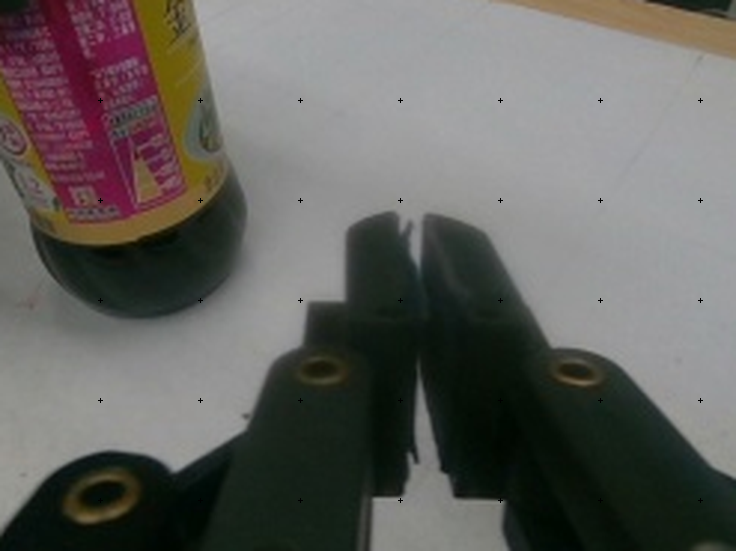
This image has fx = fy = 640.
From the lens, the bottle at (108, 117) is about 15.0 cm away.
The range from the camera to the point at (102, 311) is 19.4 cm.
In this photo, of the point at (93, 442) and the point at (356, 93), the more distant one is the point at (356, 93).
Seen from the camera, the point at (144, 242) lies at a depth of 17.6 cm.
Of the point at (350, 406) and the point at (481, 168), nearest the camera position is the point at (350, 406).
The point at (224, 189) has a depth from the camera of 19.2 cm.
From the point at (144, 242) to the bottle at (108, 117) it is 3.9 cm.
